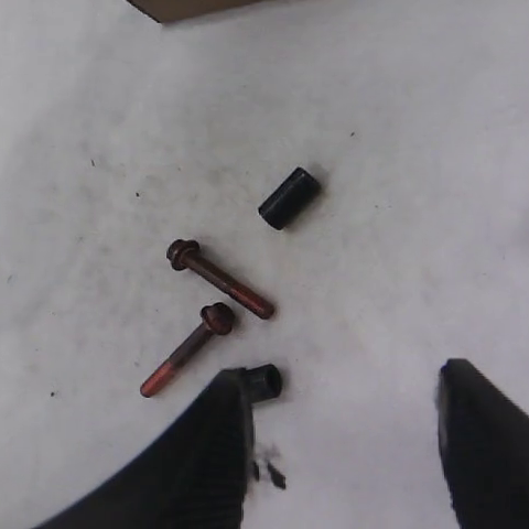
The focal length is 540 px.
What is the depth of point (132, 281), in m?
0.338
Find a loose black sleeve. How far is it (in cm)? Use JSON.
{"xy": [288, 197], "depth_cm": 28.6}
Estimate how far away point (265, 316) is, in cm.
29.3
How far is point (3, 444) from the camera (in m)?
0.359
